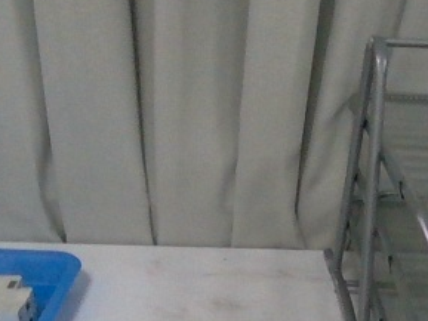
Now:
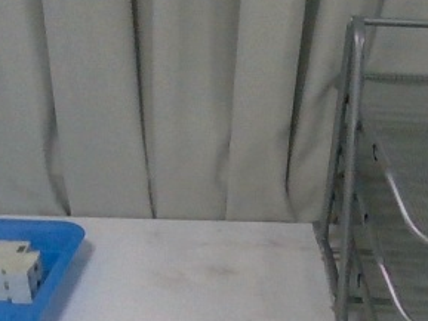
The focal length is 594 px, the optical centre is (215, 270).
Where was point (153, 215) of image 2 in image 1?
[154, 242]
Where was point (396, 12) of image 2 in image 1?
[416, 29]
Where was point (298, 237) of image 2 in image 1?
[309, 266]
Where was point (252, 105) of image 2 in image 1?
[260, 127]
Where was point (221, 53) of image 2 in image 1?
[227, 72]
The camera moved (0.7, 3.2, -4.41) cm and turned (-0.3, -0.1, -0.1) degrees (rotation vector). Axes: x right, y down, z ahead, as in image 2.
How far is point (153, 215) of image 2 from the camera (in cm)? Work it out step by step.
Same point in image 1: (154, 242)
Lens distortion: small
Without the rotation = (154, 242) rotated by (0.3, 0.1, 0.1) degrees = (155, 239)
Shift in y = 239 - 215 = 24 px
Pixels from centre = 239 - 270 = -31 px
Depth = (focal length * move down - pixels from centre * move ahead) / shift = (594 * 3.2 - (-31) * (-4.41)) / 24 = (1900.8 - 136.71) / 24 = 1764.09 / 24 = 73.5 cm
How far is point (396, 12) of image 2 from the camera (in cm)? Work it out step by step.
Same point in image 1: (416, 29)
Lens distortion: small
Without the rotation = (416, 29) rotated by (0.3, 0.1, 0.1) degrees = (418, 26)
Shift in x = 418 - 396 = 22 px
Pixels from centre = 418 - 215 = 203 px
Depth = (focal length * move right - pixels from centre * move ahead) / shift = (594 * 0.7 - 203 * (-4.41)) / 22 = (415.8 - (-895.23)) / 22 = 1311.03 / 22 = 59.6 cm
